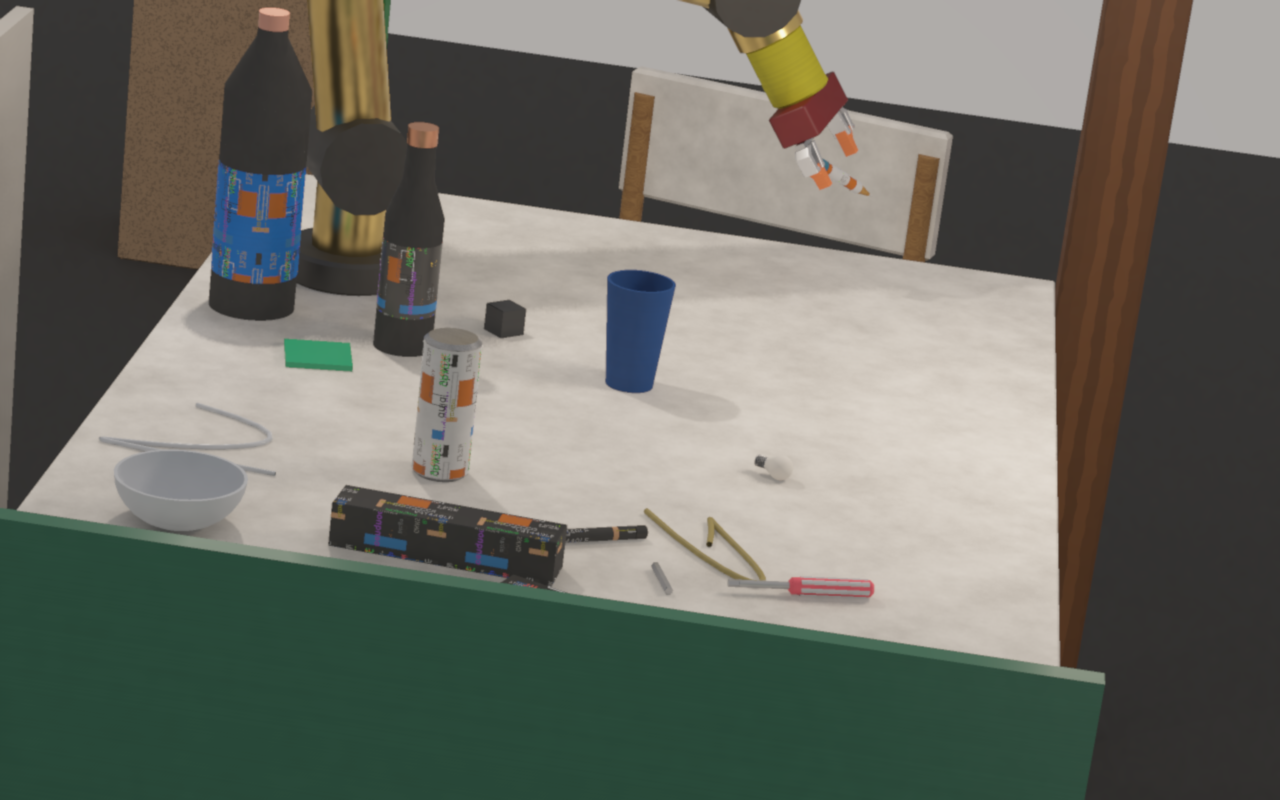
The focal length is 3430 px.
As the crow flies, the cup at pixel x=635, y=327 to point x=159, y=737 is 0.88 m.
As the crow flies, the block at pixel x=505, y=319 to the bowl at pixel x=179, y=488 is 0.58 m.
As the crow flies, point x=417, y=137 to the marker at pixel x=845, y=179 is 0.60 m.
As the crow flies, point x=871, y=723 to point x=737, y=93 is 1.84 m.
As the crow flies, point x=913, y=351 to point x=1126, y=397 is 2.39 m.
